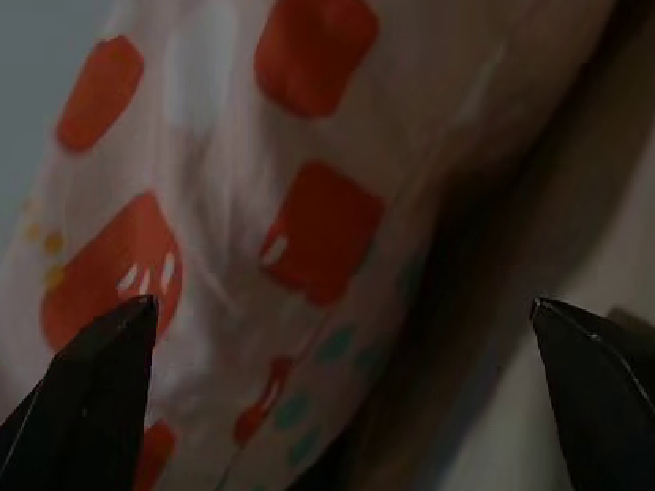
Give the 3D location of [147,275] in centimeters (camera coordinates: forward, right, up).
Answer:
(13.9, -4.0, -0.7)

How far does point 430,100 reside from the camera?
0.13 m

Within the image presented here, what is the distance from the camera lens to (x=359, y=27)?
11.6 cm

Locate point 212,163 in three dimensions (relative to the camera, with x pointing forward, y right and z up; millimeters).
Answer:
(127, -23, 17)

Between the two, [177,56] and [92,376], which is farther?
[177,56]

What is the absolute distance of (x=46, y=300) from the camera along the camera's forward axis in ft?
0.50

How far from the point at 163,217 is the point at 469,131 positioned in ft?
0.23

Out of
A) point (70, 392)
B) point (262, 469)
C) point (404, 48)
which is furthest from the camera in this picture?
point (262, 469)

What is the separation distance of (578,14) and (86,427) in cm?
12.6

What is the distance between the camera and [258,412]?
16.5cm

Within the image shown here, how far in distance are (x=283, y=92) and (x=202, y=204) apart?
0.03 metres

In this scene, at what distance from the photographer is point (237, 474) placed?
0.584 feet

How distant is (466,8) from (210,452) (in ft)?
0.40

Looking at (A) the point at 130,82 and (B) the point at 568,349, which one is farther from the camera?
(A) the point at 130,82

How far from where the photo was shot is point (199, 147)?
0.417ft

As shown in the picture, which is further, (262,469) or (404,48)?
(262,469)

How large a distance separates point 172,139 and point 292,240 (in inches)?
1.27

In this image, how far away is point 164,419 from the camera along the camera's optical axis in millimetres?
151

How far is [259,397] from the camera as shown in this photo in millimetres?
161

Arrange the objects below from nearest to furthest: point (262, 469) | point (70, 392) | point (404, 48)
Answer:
point (70, 392), point (404, 48), point (262, 469)

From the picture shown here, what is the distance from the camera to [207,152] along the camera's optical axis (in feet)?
0.42

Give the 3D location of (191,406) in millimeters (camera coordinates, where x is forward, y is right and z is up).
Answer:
(151, -32, -38)

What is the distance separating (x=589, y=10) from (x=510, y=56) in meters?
0.02
